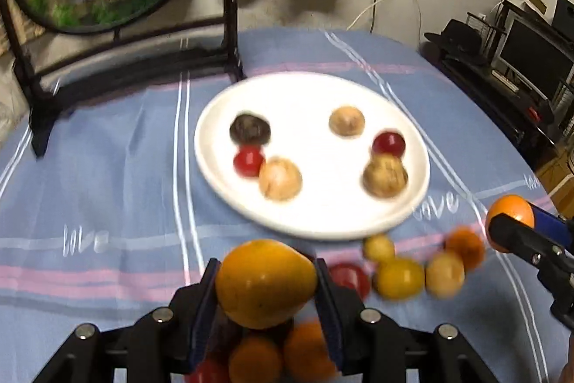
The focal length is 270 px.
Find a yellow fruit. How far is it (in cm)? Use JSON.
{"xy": [264, 282], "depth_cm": 9.2}
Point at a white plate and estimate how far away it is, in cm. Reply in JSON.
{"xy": [331, 207], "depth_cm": 24.7}
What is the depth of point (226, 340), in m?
0.163
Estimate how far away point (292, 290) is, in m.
0.094
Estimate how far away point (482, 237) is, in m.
0.220
